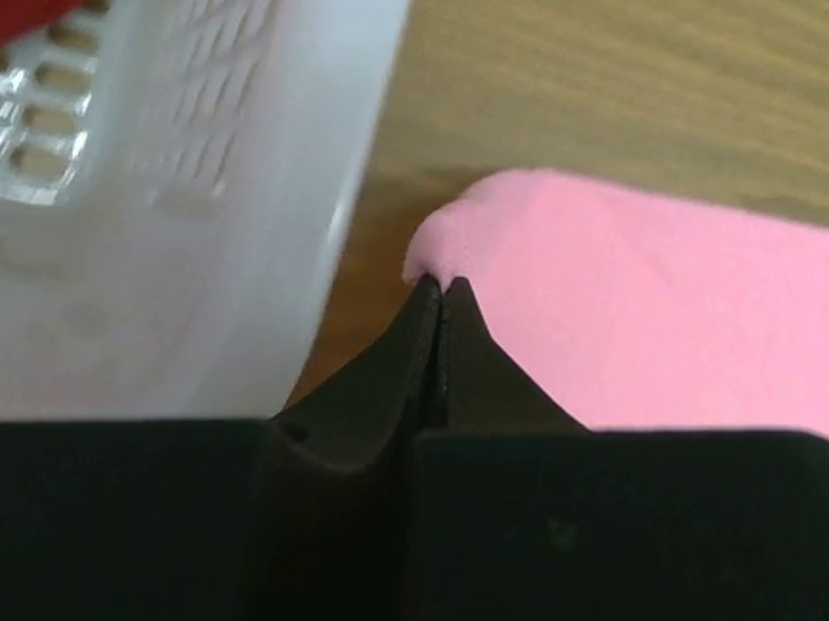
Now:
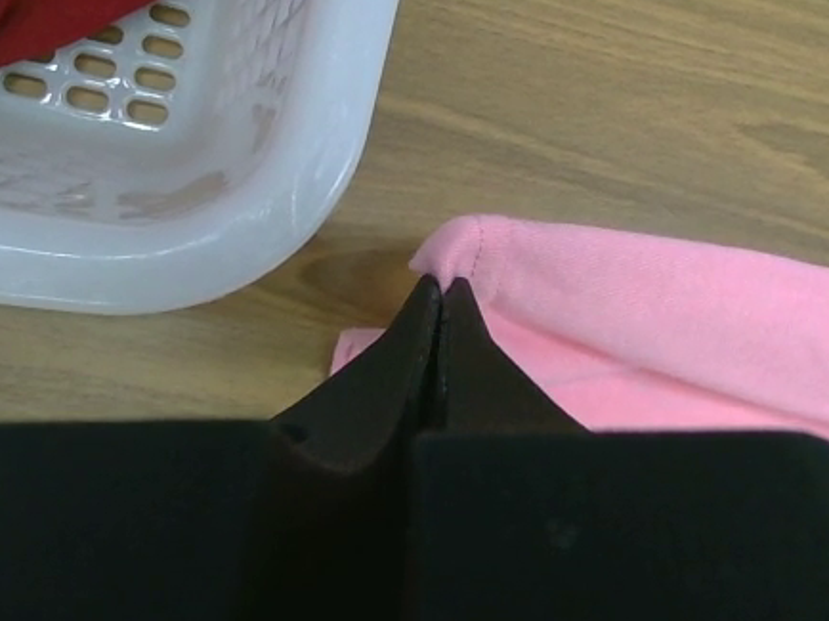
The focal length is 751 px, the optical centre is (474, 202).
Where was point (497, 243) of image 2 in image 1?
hidden
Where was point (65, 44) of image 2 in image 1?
out of view
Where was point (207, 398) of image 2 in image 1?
hidden
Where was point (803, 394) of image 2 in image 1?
hidden
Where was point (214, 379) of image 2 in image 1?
hidden
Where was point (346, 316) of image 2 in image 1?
hidden
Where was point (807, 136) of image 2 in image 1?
[812, 211]
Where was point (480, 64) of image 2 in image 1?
[456, 115]
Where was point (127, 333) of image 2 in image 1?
hidden
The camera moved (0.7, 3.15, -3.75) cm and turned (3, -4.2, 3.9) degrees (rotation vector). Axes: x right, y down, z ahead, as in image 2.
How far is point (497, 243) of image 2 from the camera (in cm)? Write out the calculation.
Same point in image 1: hidden, so can't triangulate
Estimated depth: about 20.7 cm
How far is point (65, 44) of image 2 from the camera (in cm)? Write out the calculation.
Same point in image 1: out of view, so can't triangulate
Estimated depth: about 19.9 cm
